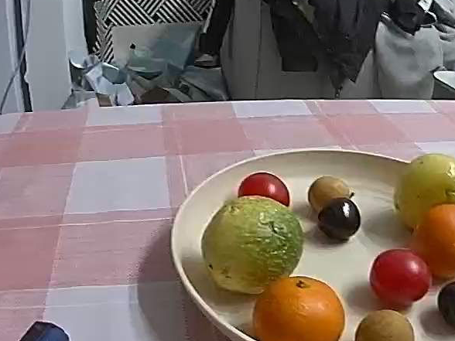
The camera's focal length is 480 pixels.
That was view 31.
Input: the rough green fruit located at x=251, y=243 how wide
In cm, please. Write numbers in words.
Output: five centimetres
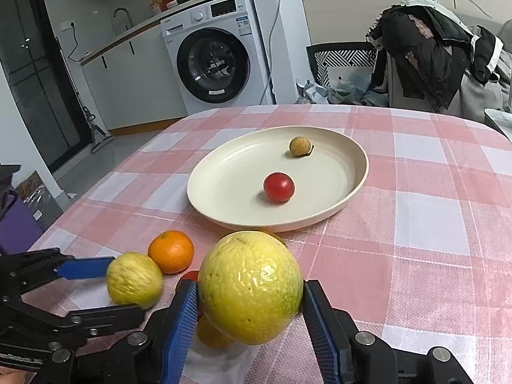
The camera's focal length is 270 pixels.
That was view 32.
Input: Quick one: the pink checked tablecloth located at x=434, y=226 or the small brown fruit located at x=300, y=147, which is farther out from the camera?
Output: the small brown fruit
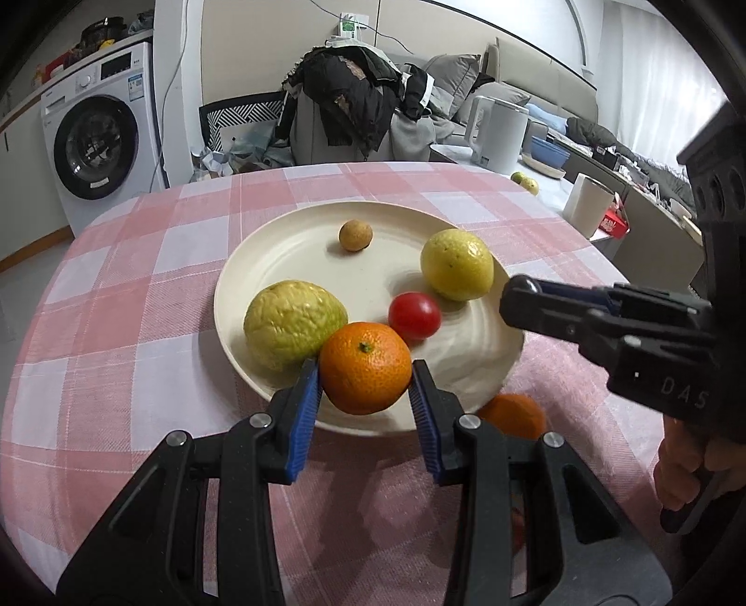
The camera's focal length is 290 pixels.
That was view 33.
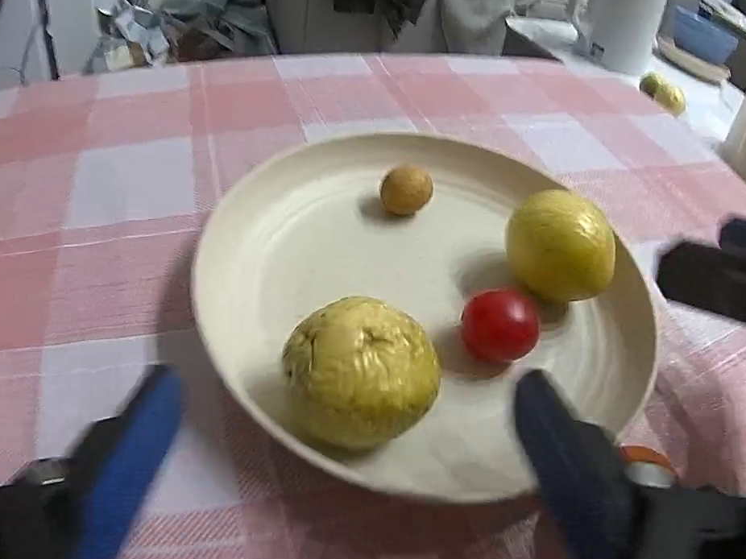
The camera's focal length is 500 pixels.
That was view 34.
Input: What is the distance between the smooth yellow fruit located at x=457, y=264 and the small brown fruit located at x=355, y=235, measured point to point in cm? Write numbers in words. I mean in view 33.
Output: eight centimetres
